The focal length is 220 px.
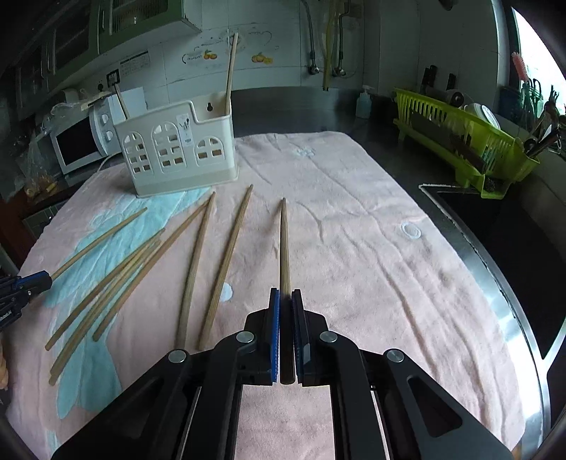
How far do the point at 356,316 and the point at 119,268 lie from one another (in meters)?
0.259

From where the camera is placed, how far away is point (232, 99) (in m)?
0.861

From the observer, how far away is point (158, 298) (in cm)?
18.3

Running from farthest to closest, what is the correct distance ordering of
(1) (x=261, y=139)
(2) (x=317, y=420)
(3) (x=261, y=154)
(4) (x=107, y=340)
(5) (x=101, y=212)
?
(1) (x=261, y=139)
(3) (x=261, y=154)
(5) (x=101, y=212)
(4) (x=107, y=340)
(2) (x=317, y=420)

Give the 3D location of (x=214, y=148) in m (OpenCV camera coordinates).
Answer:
(-0.101, -0.138, 0.293)

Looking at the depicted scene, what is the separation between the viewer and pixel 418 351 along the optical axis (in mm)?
136

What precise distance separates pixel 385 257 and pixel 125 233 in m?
0.337

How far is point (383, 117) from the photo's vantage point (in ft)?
2.563

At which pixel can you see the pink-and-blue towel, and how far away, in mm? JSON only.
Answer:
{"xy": [371, 248], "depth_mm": 221}

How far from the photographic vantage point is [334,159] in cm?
39.3

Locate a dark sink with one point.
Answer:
(495,226)

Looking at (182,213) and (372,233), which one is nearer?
(372,233)

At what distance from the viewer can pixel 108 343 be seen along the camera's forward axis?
0.465ft

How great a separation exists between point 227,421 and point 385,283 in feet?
0.614

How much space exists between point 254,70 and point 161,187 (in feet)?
2.807

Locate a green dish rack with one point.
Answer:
[467, 134]

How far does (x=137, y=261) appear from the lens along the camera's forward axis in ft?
0.696

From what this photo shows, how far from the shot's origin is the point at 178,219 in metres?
0.270

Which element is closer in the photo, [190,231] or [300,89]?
[190,231]

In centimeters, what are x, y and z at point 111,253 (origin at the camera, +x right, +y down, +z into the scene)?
(-22.7, 1.7, 22.5)
